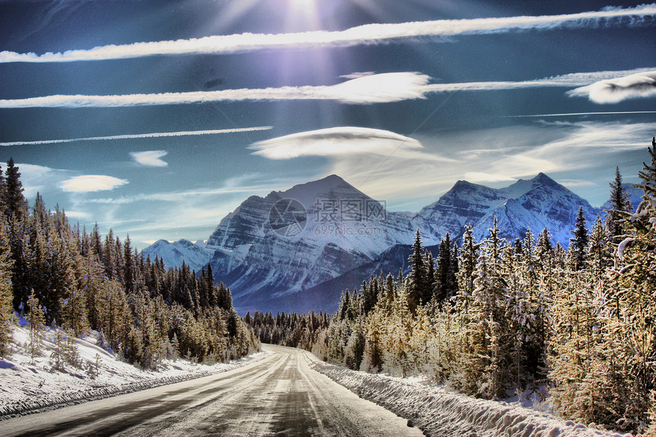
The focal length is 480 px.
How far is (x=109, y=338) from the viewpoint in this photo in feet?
138

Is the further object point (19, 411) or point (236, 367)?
point (236, 367)

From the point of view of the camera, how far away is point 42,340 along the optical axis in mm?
28656

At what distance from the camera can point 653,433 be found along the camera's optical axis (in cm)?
852

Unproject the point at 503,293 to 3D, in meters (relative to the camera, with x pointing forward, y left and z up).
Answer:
(19.91, -7.23, -3.09)

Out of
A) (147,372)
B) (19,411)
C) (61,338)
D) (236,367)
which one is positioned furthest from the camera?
(236,367)

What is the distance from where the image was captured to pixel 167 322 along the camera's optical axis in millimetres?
63875

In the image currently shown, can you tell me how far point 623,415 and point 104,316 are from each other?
46.0 meters

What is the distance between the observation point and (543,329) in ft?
63.2

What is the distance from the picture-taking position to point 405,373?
35.7 metres

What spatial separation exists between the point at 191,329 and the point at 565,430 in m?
63.5

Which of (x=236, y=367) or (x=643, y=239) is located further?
(x=236, y=367)

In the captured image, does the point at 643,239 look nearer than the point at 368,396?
Yes

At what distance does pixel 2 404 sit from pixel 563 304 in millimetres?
17904

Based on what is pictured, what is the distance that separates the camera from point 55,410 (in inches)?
598

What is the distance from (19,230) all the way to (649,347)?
217 feet

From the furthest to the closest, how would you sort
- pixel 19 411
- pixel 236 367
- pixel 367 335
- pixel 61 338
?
pixel 236 367 > pixel 367 335 > pixel 61 338 > pixel 19 411

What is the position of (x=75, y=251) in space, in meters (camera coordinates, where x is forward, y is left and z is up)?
(69.50, 36.34, -4.73)

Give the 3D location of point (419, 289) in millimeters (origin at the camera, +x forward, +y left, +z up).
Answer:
(60438, -11521, -8892)

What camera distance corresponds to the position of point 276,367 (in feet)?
197

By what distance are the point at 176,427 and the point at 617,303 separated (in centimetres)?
1068

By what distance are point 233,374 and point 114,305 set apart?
44.1ft

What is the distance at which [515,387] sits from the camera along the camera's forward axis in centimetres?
1941
